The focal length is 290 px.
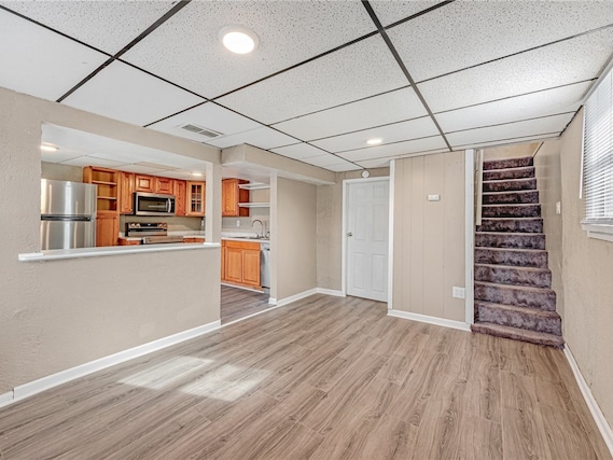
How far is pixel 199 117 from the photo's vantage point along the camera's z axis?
2.48 meters

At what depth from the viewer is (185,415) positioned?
191cm

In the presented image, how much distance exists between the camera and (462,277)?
3.75 m

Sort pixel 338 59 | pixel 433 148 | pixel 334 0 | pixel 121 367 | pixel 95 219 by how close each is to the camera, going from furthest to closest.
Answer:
pixel 95 219 → pixel 433 148 → pixel 121 367 → pixel 338 59 → pixel 334 0

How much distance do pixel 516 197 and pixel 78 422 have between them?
19.3ft

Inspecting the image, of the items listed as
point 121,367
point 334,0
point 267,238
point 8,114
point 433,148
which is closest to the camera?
point 334,0

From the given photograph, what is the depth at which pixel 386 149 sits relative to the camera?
3.64 meters

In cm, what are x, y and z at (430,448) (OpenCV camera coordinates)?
(73, 129, 173)

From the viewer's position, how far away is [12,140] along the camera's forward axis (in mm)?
1961

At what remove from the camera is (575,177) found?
8.69 ft

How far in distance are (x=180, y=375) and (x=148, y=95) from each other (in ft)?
7.44

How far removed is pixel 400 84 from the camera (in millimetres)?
1948

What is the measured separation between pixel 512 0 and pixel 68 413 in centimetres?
339

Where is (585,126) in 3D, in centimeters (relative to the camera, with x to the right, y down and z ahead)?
(212, -79, 230)

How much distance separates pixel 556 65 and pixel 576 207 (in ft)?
4.73

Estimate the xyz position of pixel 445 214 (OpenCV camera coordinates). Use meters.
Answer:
(1.82, -0.20, 3.87)

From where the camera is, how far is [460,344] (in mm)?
3259

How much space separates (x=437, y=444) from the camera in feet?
5.81

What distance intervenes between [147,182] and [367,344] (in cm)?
491

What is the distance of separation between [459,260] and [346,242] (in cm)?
191

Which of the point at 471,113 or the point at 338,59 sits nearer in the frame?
the point at 338,59

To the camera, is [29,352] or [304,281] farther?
[304,281]

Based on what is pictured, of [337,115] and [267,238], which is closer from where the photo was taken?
[337,115]
